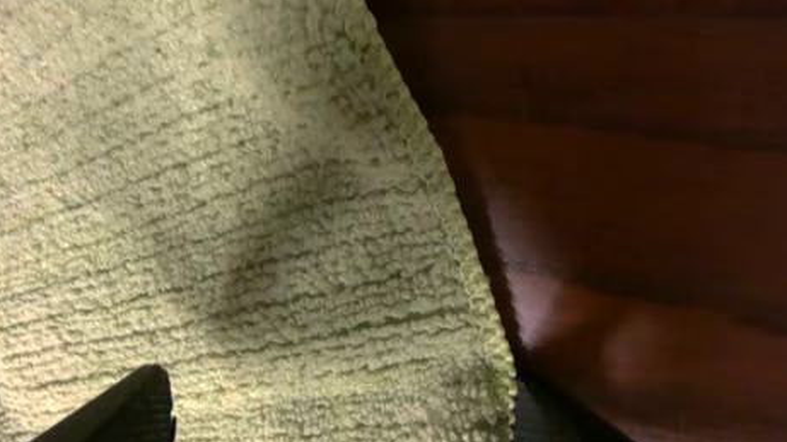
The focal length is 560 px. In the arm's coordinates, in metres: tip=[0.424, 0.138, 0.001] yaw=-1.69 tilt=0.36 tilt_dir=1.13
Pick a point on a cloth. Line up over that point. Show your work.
Cloth: at (127, 183)
Spot straight below the gripper: (351, 389)
Offset right in the picture ≈ -0.045 m
Offset up in the picture ≈ 0.034 m
Picture right, in the arm's axes = (cos(yaw), sin(yaw)) = (cos(-1.69), sin(-1.69)) = (-0.119, -0.993)
Picture up, in the arm's axes = (-sin(yaw), cos(yaw)) = (0.993, -0.119)
Move = offset right × picture right + offset up × picture up = -0.045 × (-0.119, -0.993) + 0.034 × (0.993, -0.119) = (0.039, 0.041) m
Target = tip + move = (0.424, 0.138) + (0.039, 0.041) = (0.463, 0.179) m
Length of the move = √(0.039² + 0.041²) = 0.057 m
Lined up to begin with (within 0.02 m)? 0.057 ≥ 0.02, so no
